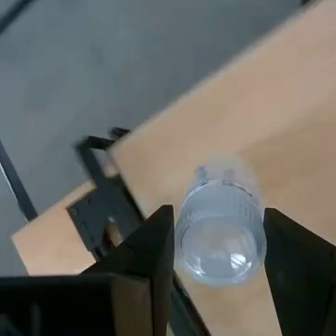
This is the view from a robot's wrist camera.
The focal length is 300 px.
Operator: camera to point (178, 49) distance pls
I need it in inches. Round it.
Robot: about 43 in
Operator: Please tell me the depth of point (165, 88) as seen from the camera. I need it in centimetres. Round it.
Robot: about 112 cm
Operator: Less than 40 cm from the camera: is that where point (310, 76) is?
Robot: yes
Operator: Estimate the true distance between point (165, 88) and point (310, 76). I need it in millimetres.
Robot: about 987 mm
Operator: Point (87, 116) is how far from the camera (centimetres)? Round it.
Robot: about 124 cm
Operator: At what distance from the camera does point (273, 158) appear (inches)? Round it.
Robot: about 7 in
